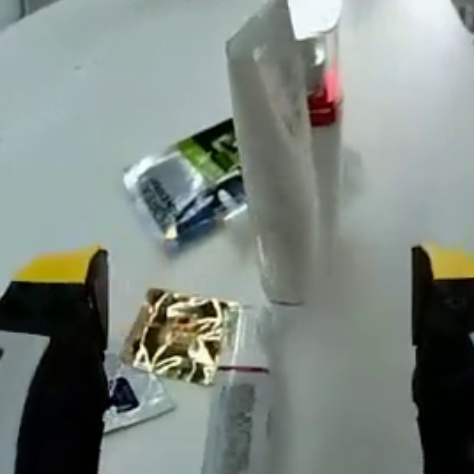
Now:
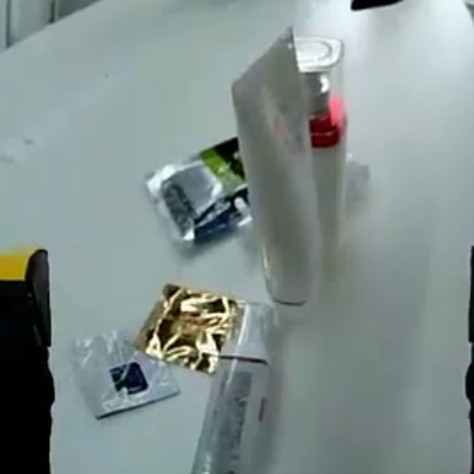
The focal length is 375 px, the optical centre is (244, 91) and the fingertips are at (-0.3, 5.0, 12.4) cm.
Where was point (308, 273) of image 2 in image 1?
[308, 268]
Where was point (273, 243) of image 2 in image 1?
[271, 235]
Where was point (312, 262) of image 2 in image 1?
[312, 256]
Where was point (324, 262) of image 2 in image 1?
[323, 256]
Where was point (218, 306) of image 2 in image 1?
[209, 310]
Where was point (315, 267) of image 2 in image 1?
[315, 262]
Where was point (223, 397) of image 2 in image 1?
[224, 412]
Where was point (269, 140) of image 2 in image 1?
[268, 117]
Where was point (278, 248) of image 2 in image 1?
[277, 241]
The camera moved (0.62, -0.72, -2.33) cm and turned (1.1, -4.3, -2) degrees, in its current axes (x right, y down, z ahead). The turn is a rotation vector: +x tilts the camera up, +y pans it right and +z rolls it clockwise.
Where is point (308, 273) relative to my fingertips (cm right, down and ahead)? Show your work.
Same point in image 1: (308, 268)
Lens distortion: large, but it mostly cancels out here
Corrected for the turn = (308, 268) rotated by (-1.1, 4.3, 2) degrees = (332, 282)
Parallax in x = 332 − 308 = 24 px
Pixels from centre = 332 − 244 = 88 px
Depth = (focal length × move right − pixels from centre × move ahead) ÷ parallax = (375 × 0.62 − 88 × (-2.33)) ÷ 24 = (232.5 − (-205.04)) ÷ 24 = 437.54 ÷ 24 = 18.2 cm
Right of the camera ≈ 3.4 cm
Down from the camera ≈ 9.7 cm
Offset = (right, down, depth) − fingertips = (3.4, 9.7, 18.2) − (-0.3, 5.0, 12.4) = (3.7, 4.7, 5.8) cm
Would the fingertips close on that exact spot? no
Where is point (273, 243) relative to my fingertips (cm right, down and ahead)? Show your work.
Same point in image 1: (271, 235)
Lens distortion: small
Corrected for the turn = (271, 235) rotated by (-1.1, 4.3, 2) degrees = (295, 246)
Parallax in x = 295 − 273 = 22 px
Pixels from centre = 295 − 244 = 51 px
Depth = (focal length × move right − pixels from centre × move ahead) ÷ parallax = (375 × 0.62 − 51 × (-2.33)) ÷ 22 = (232.5 − (-118.83)) ÷ 22 = 351.33 ÷ 22 = 16.0 cm
Right of the camera ≈ 1.3 cm
Down from the camera ≈ 6.9 cm
Offset = (right, down, depth) − fingertips = (1.3, 6.9, 16.0) − (-0.3, 5.0, 12.4) = (1.6, 1.9, 3.6) cm
Would the fingertips close on that exact spot? no
